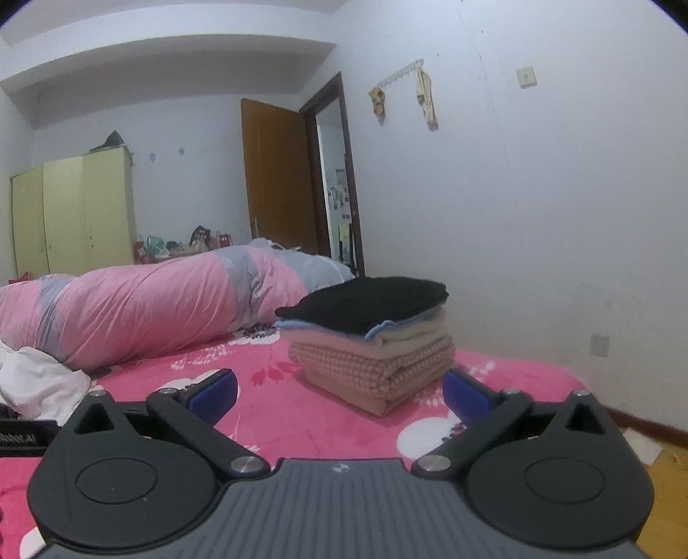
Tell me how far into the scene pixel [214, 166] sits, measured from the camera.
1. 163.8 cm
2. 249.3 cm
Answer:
2. 249.3 cm
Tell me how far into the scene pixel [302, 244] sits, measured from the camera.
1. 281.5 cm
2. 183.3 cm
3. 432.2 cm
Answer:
1. 281.5 cm
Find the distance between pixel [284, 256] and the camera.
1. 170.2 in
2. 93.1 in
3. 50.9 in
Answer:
3. 50.9 in
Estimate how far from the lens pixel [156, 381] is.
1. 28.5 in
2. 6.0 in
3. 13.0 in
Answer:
1. 28.5 in
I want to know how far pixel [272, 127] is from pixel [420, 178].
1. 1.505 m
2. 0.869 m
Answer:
1. 1.505 m
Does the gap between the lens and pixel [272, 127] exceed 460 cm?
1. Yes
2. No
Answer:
2. No
